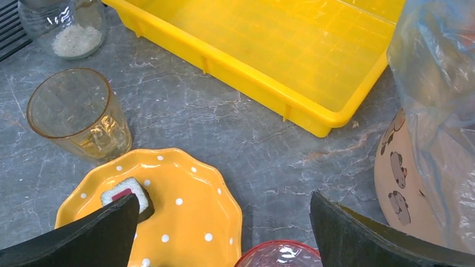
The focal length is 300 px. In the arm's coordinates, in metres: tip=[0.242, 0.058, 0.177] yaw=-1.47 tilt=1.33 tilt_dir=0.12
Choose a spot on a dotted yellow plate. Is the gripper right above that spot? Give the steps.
Dotted yellow plate: at (187, 239)
Going straight down, the gripper lands at: (236, 249)
Gap right in the picture: about -0.051 m
Gap up in the picture: about 0.013 m
Picture right, in the arm's axes = (cos(yaw), sin(yaw)) = (cos(-1.47), sin(-1.47)) = (0.101, -0.995)
Picture up, in the arm's axes = (-sin(yaw), cos(yaw)) = (0.995, 0.101)
Move = gap right * picture right + gap up * picture up = -0.051 * (0.101, -0.995) + 0.013 * (0.995, 0.101) = (0.008, 0.052) m
Target = tip + move = (0.242, 0.058) + (0.008, 0.052) = (0.250, 0.110) m
Length of the move = sqrt(0.008^2 + 0.052^2) = 0.053 m
Lined up (within 0.02 m)? 0.053 >= 0.02, so no
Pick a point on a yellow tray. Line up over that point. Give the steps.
Yellow tray: at (294, 51)
Going straight down, the gripper lands at: (236, 249)
Gap right in the picture: about 0.084 m
Gap up in the picture: about 0.265 m
Picture right, in the arm's axes = (cos(yaw), sin(yaw)) = (cos(-1.47), sin(-1.47)) = (0.101, -0.995)
Picture up, in the arm's axes = (-sin(yaw), cos(yaw)) = (0.995, 0.101)
Move = gap right * picture right + gap up * picture up = 0.084 * (0.101, -0.995) + 0.265 * (0.995, 0.101) = (0.272, -0.057) m
Target = tip + move = (0.242, 0.058) + (0.272, -0.057) = (0.514, 0.001) m
Length of the move = sqrt(0.272^2 + (-0.057)^2) = 0.278 m
Lined up already (within 0.02 m)? 0.278 >= 0.02, so no
